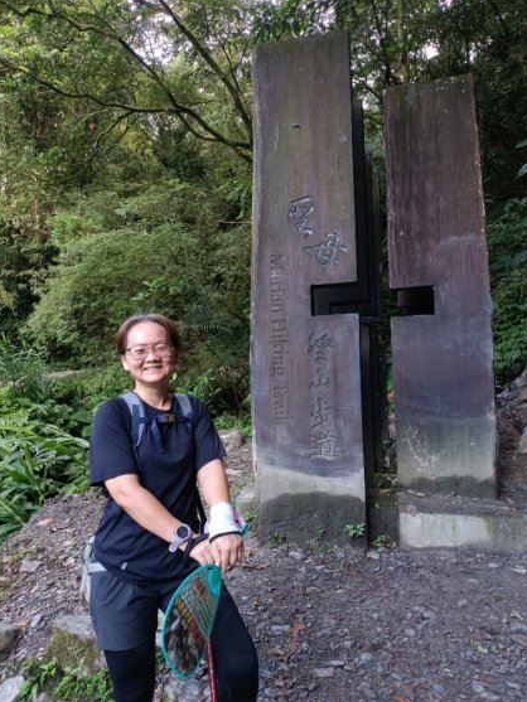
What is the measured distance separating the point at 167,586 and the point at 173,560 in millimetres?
93

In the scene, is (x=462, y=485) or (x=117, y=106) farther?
(x=117, y=106)

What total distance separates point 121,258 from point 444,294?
4.66 metres

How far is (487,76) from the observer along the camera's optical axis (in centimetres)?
884

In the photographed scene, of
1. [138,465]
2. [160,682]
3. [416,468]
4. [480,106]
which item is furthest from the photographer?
[480,106]

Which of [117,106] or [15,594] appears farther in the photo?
[117,106]

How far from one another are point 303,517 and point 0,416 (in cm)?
422

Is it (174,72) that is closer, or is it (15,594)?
(15,594)

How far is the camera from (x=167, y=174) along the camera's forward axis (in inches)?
400

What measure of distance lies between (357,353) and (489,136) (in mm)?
7947

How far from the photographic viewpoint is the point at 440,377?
142 inches

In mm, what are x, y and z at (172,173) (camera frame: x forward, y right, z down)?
(10304, -1681, -3268)

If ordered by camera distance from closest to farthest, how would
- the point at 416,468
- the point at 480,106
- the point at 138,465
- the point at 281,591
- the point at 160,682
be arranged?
1. the point at 138,465
2. the point at 160,682
3. the point at 281,591
4. the point at 416,468
5. the point at 480,106

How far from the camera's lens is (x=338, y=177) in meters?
3.49

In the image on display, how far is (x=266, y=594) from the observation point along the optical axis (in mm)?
3013

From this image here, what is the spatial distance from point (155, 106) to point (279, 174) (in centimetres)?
643

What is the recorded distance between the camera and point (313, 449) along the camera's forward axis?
11.5ft

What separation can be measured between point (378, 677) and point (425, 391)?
1.80 m

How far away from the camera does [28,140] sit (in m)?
8.03

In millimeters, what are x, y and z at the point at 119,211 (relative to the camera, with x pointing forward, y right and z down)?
(7588, -1955, -1894)

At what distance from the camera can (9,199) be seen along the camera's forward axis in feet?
33.6

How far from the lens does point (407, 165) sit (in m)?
3.77

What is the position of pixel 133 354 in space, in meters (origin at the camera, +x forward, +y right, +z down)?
(1.83, -0.43, 0.01)
